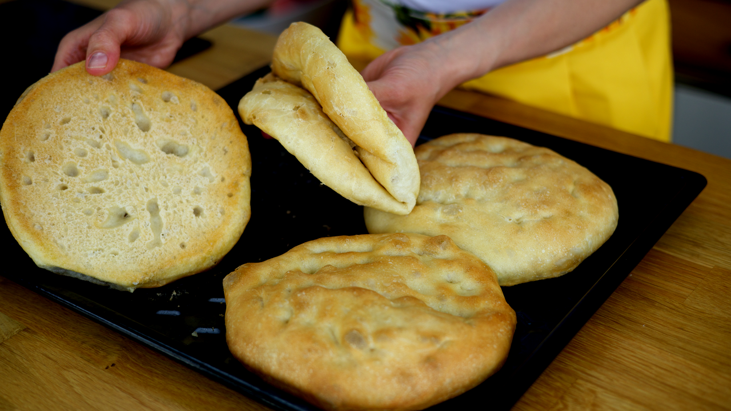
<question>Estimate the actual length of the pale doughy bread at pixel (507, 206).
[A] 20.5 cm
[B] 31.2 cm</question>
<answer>[A]</answer>
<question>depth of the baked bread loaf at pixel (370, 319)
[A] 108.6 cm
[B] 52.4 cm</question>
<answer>[B]</answer>
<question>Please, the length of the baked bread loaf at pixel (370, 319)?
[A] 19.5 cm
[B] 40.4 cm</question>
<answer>[A]</answer>
